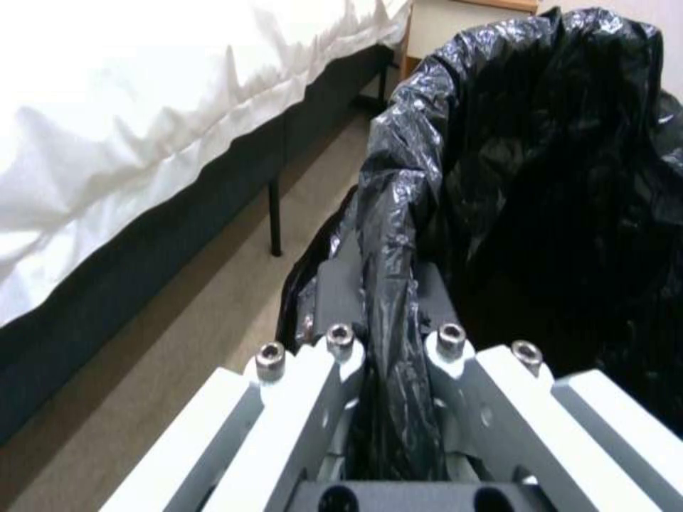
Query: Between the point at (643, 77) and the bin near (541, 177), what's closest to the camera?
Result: the point at (643, 77)
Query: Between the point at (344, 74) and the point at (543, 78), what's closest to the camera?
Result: the point at (543, 78)
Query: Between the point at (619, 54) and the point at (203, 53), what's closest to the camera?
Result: the point at (619, 54)
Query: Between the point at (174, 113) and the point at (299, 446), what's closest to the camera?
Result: the point at (299, 446)
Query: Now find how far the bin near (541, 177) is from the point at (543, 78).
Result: around 4.2 centimeters
